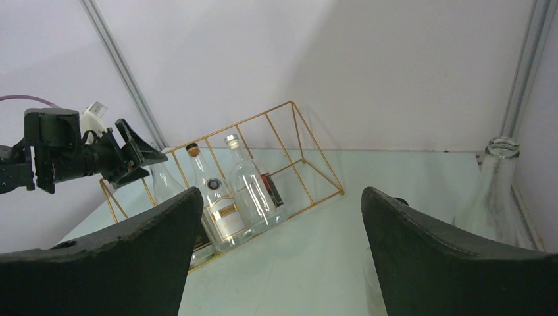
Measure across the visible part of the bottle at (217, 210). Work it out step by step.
Real span ≈ 24.8 cm
Edge pixels: (186, 148), (236, 246)
Apparent span = sqrt((236 - 186)^2 + (246 - 148)^2) = 110 px
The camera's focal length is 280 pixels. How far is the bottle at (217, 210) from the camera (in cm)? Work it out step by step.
Depth = focal length * real span / apparent span = 280 * 24.8 / 110 = 63.1 cm
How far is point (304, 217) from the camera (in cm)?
70.1
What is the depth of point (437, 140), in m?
0.808
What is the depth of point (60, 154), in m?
0.435
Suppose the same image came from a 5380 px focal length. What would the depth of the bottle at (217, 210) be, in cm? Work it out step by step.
Depth = focal length * real span / apparent span = 5380 * 24.8 / 110 = 1212.9 cm
